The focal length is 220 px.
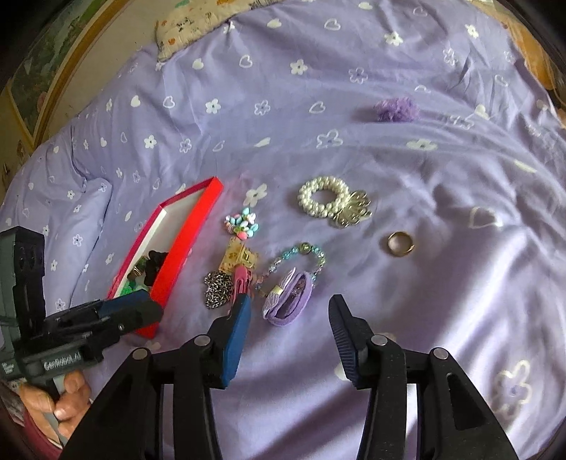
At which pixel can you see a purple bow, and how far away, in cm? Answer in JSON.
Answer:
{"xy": [290, 301], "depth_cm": 16.6}

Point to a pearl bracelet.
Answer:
[332, 203]

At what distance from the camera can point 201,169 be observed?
467mm

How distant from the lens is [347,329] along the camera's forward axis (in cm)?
8.4

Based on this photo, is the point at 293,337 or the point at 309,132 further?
the point at 309,132

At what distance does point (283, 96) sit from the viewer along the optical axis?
437 mm

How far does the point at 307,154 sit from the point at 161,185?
1.473 ft

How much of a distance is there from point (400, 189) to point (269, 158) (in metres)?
0.23

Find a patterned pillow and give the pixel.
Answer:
[198,25]

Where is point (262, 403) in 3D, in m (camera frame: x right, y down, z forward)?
(-0.017, 0.110, 0.119)

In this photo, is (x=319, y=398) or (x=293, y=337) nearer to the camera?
(x=319, y=398)

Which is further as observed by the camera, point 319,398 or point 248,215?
point 248,215

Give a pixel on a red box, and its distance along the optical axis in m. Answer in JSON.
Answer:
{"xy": [184, 247], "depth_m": 0.288}

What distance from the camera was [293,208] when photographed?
0.26 m

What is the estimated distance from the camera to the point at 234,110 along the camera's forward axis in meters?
0.48

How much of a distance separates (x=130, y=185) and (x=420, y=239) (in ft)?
2.71

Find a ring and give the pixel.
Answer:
(399, 243)

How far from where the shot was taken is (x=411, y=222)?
0.18 metres

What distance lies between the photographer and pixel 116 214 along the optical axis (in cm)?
60.0

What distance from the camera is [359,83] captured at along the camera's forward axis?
373 mm

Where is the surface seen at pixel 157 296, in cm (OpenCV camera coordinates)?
(-16.5, 6.9, 23.5)

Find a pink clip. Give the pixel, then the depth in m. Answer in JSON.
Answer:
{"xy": [240, 283], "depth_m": 0.207}

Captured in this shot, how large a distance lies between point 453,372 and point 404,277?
10.5 cm
